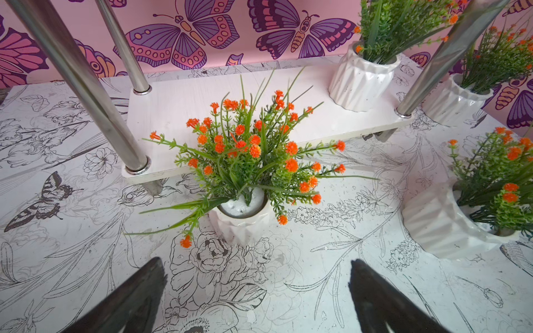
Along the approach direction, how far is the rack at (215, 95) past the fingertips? about 30.1 cm
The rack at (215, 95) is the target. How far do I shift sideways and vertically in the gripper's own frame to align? left: 7.8 cm / up: 3.6 cm
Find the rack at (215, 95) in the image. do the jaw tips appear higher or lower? lower
